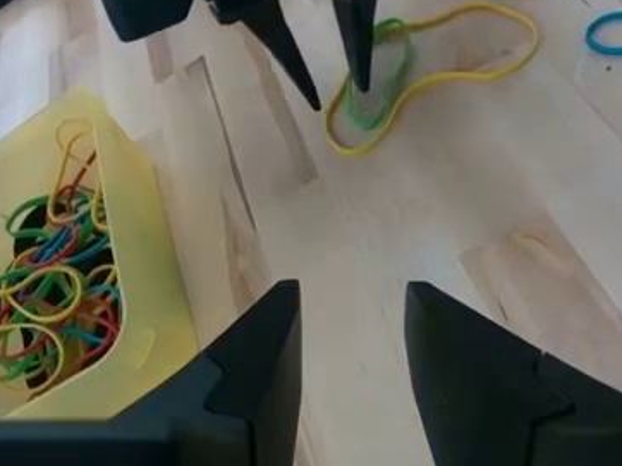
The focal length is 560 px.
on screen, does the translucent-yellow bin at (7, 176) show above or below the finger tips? In the frame, the translucent-yellow bin at (7, 176) is above the finger tips.
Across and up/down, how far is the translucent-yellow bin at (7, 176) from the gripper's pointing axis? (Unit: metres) Move the gripper 0.204 m to the left and 0.048 m down.
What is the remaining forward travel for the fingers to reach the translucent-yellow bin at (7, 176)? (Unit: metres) 0.248 m forward.
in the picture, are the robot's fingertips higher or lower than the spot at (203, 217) The robot's fingertips are lower in the picture.
